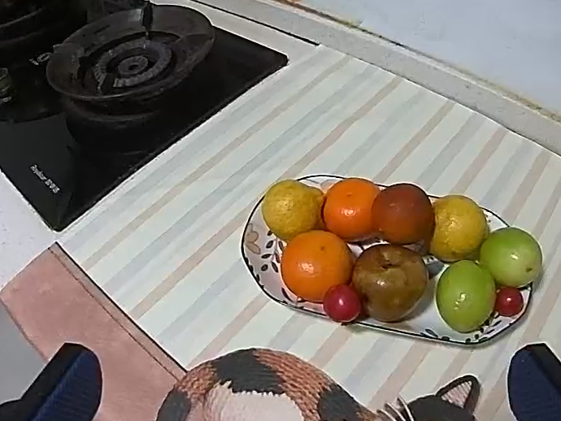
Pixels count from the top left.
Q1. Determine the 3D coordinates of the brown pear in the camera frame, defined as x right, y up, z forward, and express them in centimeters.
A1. [7.1, -6.4, 39.1]

